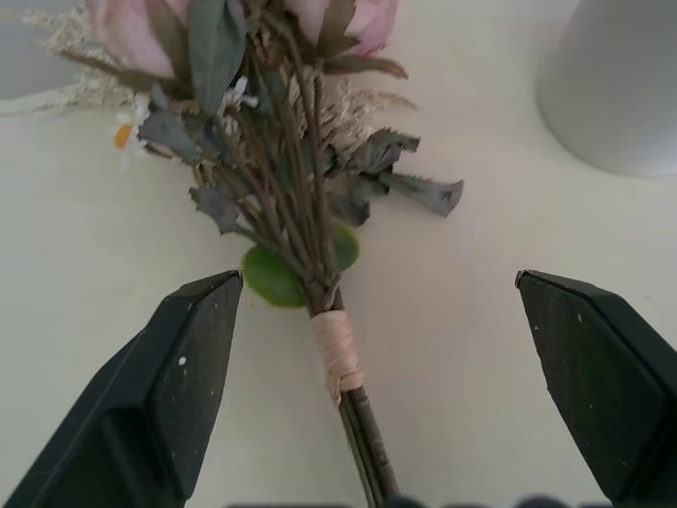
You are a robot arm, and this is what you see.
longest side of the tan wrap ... 0.027 m
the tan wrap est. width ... 0.012 m
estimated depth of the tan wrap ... 0.143 m
